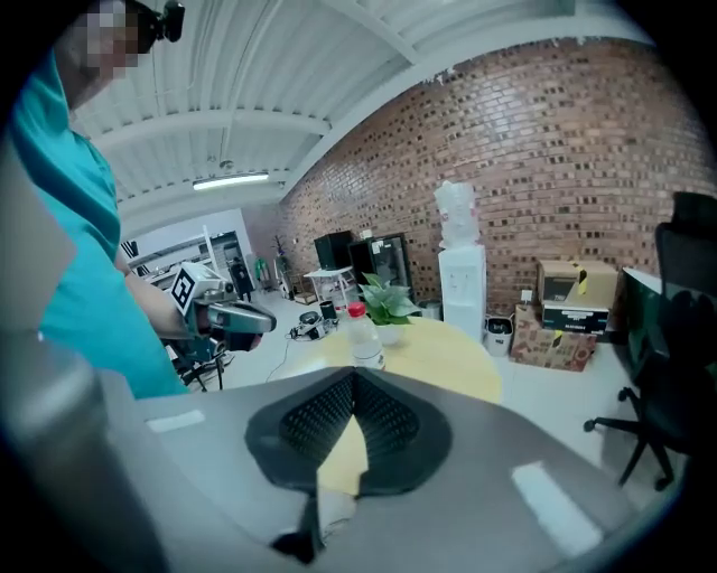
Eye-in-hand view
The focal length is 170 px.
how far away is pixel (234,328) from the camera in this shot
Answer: approximately 22.1 cm
